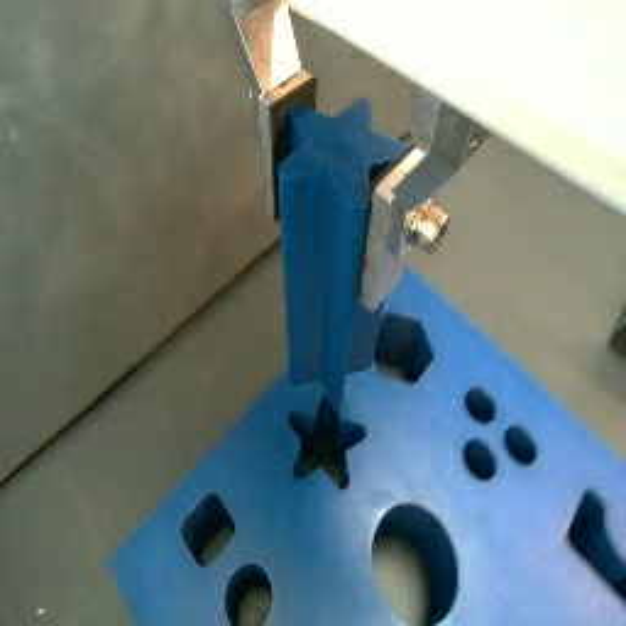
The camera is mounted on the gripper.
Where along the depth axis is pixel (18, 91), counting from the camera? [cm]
about 23.2 centimetres

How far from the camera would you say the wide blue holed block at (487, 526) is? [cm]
about 19.6 centimetres

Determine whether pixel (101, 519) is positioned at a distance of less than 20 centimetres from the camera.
no

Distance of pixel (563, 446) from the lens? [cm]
about 21.7 centimetres

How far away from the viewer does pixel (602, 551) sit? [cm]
about 20.2 centimetres

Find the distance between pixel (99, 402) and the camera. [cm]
about 28.3 centimetres

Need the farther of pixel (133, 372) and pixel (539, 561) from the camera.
pixel (133, 372)

